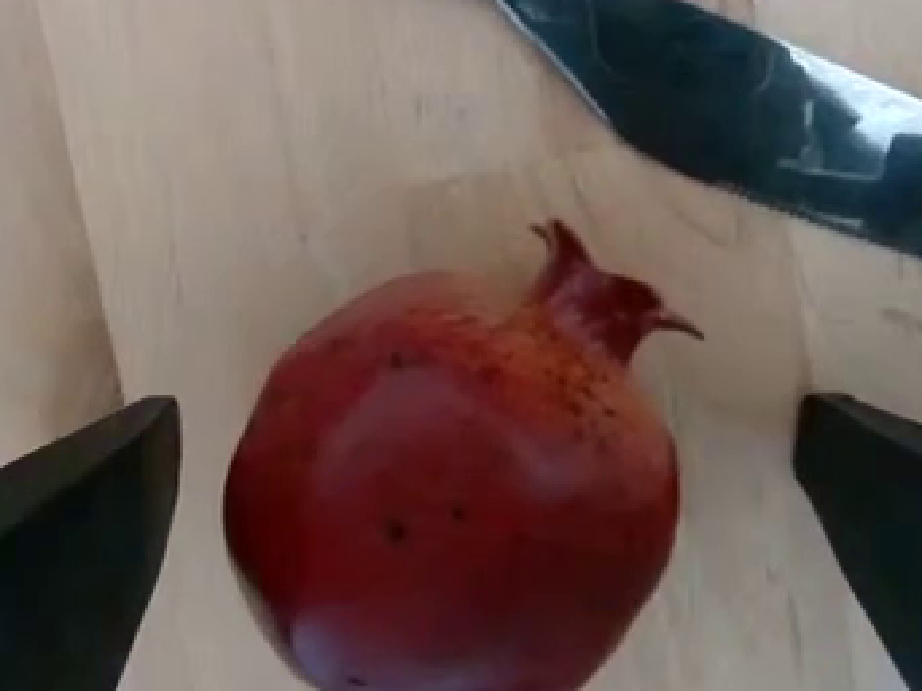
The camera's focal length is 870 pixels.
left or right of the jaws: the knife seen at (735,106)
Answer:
right
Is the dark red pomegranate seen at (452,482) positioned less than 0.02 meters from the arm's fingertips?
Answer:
no
